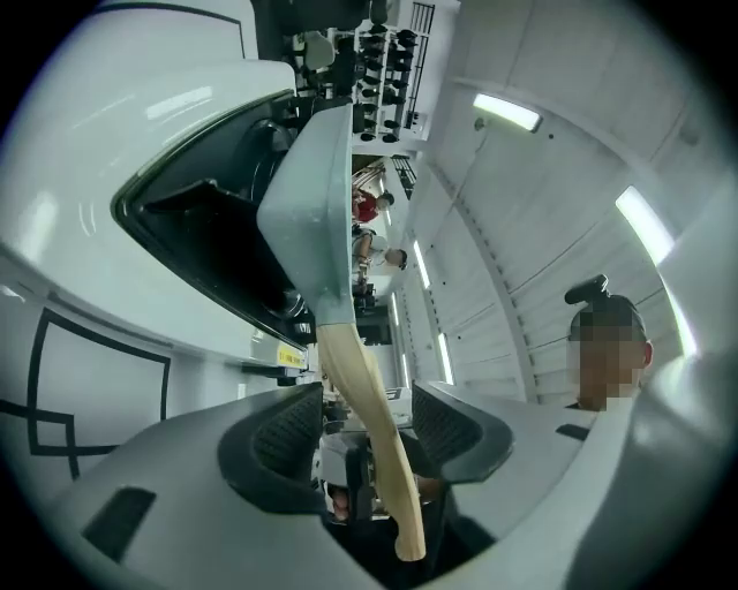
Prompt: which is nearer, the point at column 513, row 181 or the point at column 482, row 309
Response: the point at column 513, row 181

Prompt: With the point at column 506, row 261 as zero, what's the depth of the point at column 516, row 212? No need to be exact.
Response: -0.3 meters

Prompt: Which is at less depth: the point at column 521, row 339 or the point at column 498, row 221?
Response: the point at column 521, row 339

